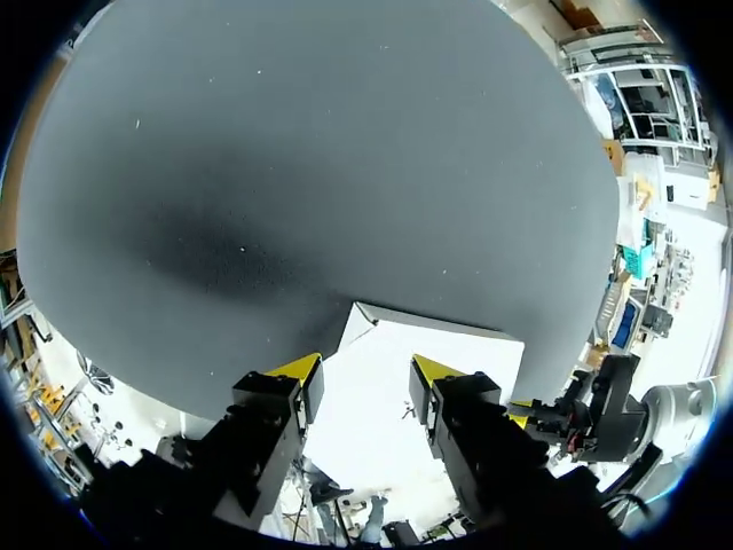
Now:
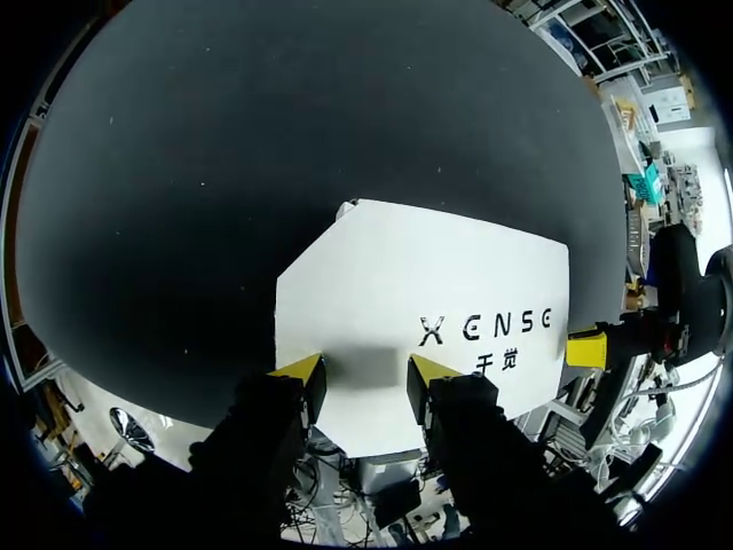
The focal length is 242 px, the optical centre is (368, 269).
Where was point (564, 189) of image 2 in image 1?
[546, 285]
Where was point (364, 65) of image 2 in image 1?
[414, 151]
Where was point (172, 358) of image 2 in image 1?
[197, 374]
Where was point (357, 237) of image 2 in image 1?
[369, 345]
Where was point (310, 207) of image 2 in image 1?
[335, 293]
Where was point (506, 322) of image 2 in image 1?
hidden
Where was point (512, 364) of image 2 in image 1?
hidden
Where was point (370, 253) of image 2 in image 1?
[374, 356]
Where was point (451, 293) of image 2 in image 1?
hidden
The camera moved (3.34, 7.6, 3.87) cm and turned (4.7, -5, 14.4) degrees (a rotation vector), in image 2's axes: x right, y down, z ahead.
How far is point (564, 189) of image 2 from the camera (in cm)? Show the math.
In image 1: (546, 285)
Lens distortion: too large to triangulate
Depth: about 21.4 cm
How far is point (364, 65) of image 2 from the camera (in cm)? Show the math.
In image 1: (414, 151)
Lens distortion: too large to triangulate
Depth: about 14.6 cm
